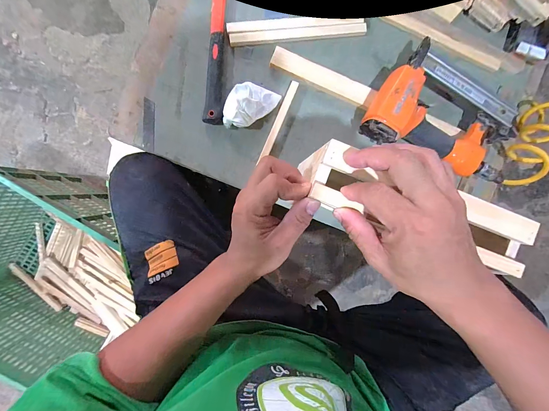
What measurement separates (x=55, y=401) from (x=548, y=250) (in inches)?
57.87

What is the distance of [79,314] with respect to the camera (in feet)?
2.850

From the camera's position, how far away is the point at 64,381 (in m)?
0.268

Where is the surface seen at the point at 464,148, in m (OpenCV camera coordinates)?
(0.303, -0.091, 0.418)

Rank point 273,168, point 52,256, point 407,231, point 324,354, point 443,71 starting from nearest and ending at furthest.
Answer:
point 407,231
point 273,168
point 324,354
point 443,71
point 52,256

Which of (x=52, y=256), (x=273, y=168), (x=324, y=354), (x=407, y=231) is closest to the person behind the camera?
(x=407, y=231)

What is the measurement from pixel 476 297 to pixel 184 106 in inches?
17.78

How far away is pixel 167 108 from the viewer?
1.425 feet

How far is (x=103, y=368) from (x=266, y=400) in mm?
183

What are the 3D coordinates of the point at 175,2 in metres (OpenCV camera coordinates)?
(-0.162, -0.334, 0.431)

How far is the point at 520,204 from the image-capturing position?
3.258ft

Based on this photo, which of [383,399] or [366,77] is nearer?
[383,399]

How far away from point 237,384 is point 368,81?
0.482 m

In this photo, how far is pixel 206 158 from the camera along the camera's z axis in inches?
17.49

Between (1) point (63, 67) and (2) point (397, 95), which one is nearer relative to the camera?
(2) point (397, 95)

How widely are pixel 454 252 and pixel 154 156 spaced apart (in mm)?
417

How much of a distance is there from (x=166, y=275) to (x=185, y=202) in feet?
0.374

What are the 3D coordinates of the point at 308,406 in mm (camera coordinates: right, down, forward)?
(31, 182, 238)

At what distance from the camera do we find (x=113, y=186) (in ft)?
1.378

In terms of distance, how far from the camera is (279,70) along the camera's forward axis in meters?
0.446

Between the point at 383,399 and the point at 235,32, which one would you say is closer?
the point at 383,399

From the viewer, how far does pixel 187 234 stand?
0.404 meters

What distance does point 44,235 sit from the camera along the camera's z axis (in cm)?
86.4
